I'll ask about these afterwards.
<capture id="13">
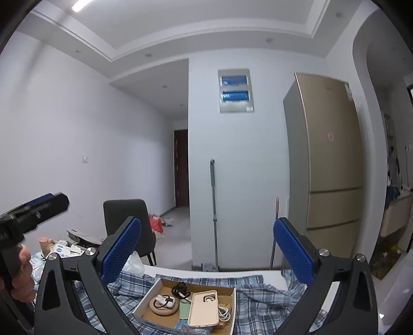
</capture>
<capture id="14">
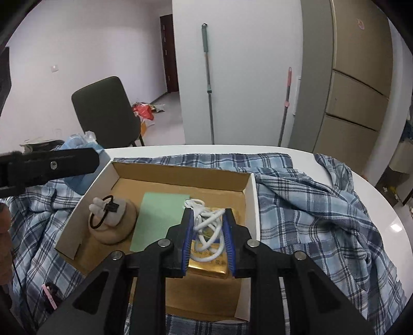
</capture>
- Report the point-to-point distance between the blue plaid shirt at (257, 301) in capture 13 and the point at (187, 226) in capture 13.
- 2.79 meters
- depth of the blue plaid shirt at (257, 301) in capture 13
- 0.32 meters
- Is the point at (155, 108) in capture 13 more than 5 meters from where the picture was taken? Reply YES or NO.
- NO
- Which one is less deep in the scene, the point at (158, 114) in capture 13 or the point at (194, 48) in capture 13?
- The point at (194, 48) in capture 13
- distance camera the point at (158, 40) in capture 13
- 1.22 meters
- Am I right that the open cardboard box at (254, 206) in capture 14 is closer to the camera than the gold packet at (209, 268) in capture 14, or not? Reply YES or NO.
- NO
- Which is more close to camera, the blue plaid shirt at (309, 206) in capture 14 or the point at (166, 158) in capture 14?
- The blue plaid shirt at (309, 206) in capture 14
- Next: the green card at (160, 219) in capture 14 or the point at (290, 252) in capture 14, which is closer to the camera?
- The point at (290, 252) in capture 14
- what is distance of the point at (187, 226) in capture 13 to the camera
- 2.97 meters
